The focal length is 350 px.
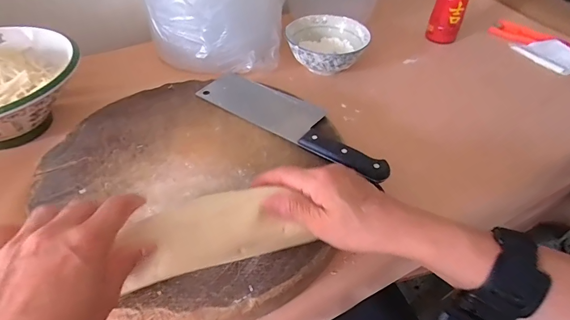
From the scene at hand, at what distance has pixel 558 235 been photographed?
118.9cm

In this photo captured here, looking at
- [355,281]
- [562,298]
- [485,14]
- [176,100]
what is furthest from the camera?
[485,14]

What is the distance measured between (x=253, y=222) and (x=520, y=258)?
19.8 centimetres

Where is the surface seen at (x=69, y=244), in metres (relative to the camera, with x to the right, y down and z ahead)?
(-0.124, 0.049, 0.199)

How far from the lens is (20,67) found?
0.449 meters

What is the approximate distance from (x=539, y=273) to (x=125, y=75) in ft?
2.154

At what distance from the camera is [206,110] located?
48.1 cm

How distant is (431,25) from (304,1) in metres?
0.275

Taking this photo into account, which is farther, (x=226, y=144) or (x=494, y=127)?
(x=494, y=127)

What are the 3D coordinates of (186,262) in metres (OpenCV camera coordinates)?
(-0.080, 0.083, 0.282)

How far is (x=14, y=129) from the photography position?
0.441 meters

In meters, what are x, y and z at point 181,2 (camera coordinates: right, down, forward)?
(-0.159, -0.241, 0.532)

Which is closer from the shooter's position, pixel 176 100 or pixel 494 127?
pixel 176 100

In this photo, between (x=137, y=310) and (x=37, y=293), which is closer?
(x=37, y=293)

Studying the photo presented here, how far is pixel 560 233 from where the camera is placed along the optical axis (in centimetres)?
118.1

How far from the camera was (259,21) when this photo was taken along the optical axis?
0.600 metres

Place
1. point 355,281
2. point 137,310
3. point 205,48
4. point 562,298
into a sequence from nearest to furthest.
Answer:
point 562,298 < point 137,310 < point 355,281 < point 205,48

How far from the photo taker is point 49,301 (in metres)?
0.182

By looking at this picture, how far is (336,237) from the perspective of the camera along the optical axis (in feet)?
0.894

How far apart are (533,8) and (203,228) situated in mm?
994

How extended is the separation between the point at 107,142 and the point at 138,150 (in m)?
0.044

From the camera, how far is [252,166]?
1.356 feet

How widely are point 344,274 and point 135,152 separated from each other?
28.4 centimetres
